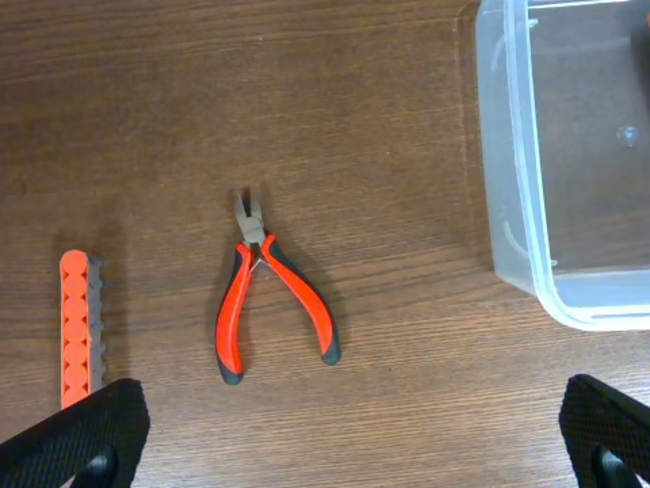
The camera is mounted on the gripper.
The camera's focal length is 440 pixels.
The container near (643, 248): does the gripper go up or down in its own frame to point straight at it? Down
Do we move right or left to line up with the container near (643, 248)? Right
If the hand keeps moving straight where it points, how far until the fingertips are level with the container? 16.1 centimetres
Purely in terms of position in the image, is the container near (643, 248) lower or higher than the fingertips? Higher
